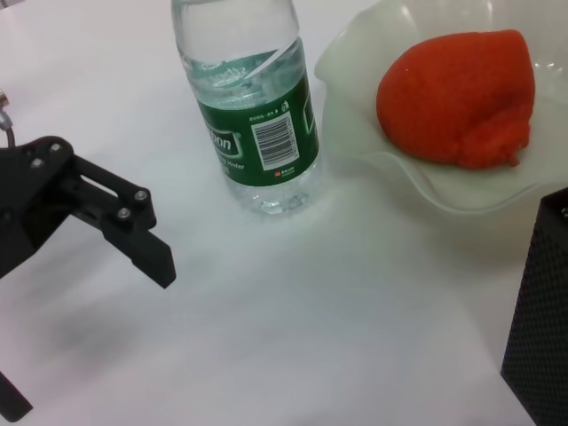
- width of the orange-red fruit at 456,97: 8.8 cm.
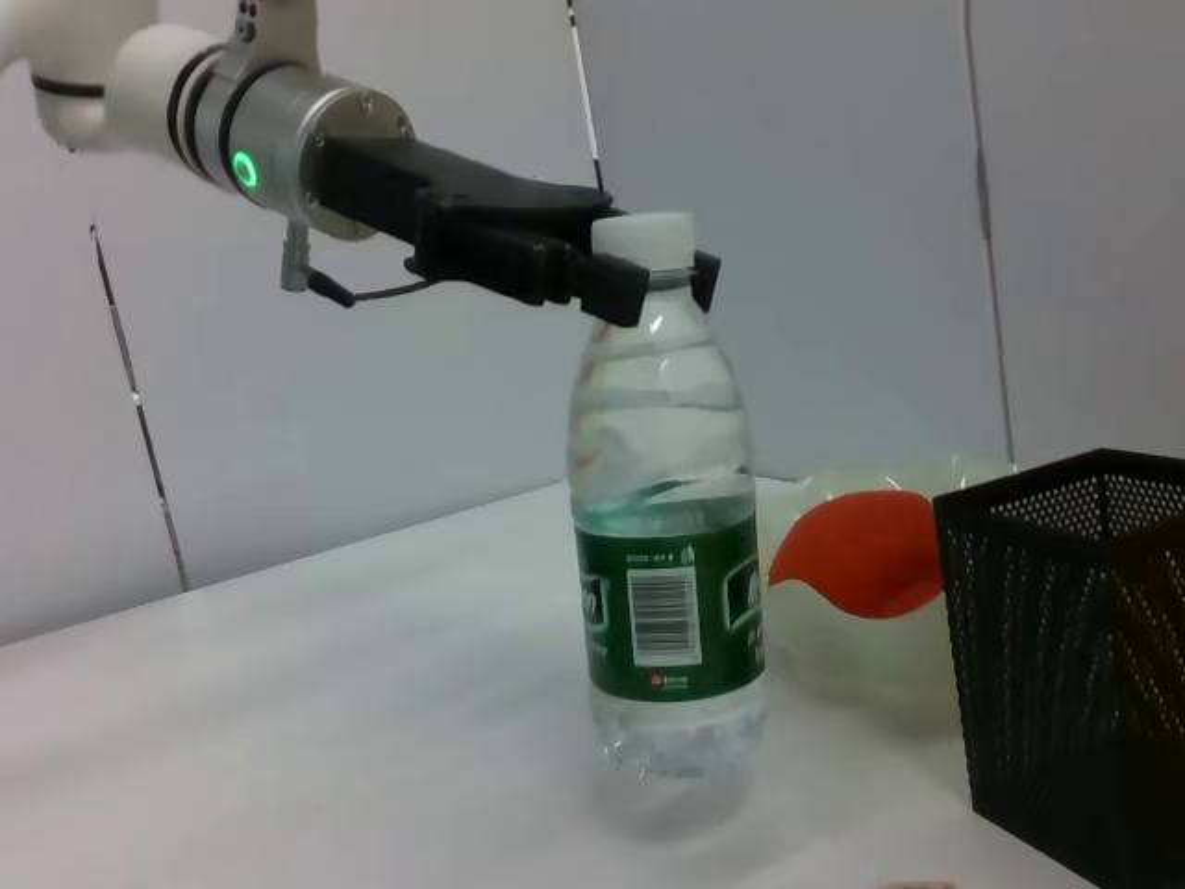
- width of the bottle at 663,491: 5.9 cm.
